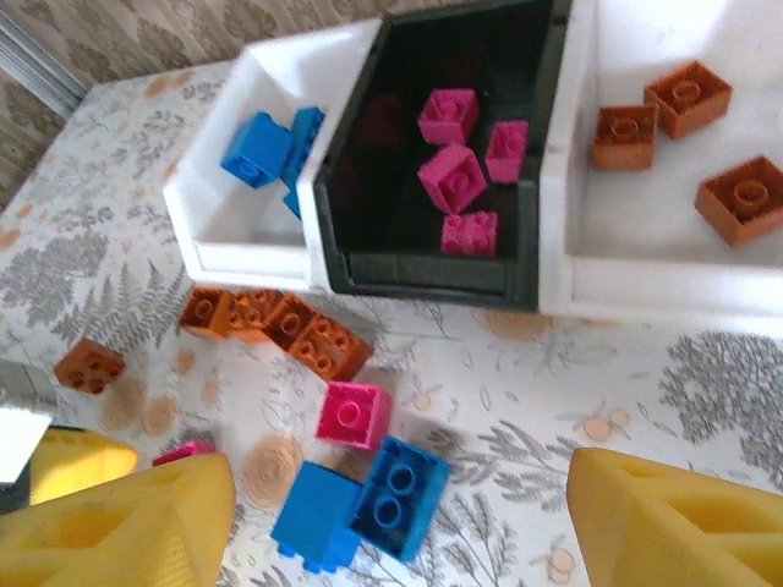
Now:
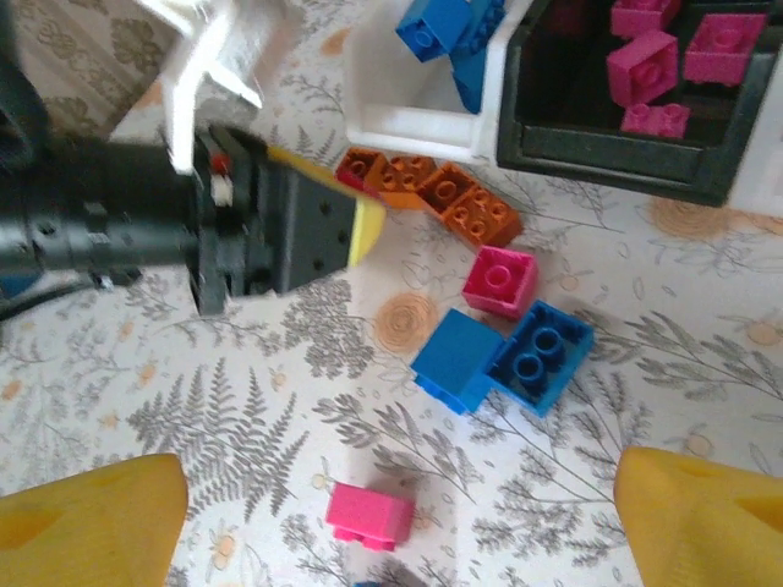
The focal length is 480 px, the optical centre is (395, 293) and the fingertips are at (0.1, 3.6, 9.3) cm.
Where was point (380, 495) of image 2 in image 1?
out of view
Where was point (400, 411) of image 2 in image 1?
[277, 576]
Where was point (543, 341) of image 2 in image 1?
[399, 480]
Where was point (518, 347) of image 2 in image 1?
[376, 491]
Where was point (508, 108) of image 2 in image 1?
[329, 241]
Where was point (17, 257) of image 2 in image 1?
out of view
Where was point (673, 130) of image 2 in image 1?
[484, 238]
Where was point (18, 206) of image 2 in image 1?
out of view
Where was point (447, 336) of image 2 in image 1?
[300, 498]
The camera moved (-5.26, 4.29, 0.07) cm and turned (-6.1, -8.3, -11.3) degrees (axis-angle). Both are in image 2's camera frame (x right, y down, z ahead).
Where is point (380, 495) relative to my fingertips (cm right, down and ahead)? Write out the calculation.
Same point in image 1: out of view, so can't triangulate
Depth: about 22.0 cm
Right of the camera = (x - centre x) * depth / focal length = (380 - 395) * 22.0 / 480 = -0.7 cm
Down from the camera = (y - centre y) * depth / focal length = (495 - 293) * 22.0 / 480 = 9.3 cm
From the fingertips = (right, down, depth) - fingertips = (-0.7, 9.3, 22.0) - (0.1, 3.6, 9.3) = (-0.8, 5.7, 12.7) cm
Would closing now pinch that exact spot? no
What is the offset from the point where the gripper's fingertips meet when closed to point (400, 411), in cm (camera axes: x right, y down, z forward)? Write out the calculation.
Same point in image 1: (277, 576)
Lens distortion: small
Corrected for the turn = (277, 576) rotated by (6.1, 8.3, 11.3) degrees = (309, 485)
Parallax in x = 309 - 400 = -91 px
Pixels from centre = 309 - 395 = -86 px
Depth = (focal length * move right - pixels from centre * move ahead) / parallax = (480 * (-5.26) - (-86) * 0.07) / (-91) = (-2524.8 - (-6.02)) / (-91) = -2518.78 / (-91) = 27.7 cm
Right of the camera = (x - centre x) * depth / focal length = (400 - 395) * 27.7 / 480 = 0.3 cm
Down from the camera = (y - centre y) * depth / focal length = (411 - 293) * 27.7 / 480 = 6.8 cm
From the fingertips = (right, down, depth) - fingertips = (0.3, 6.8, 27.7) - (0.1, 3.6, 9.3) = (0.2, 3.2, 18.4) cm
Would closing now pinch that exact spot? no
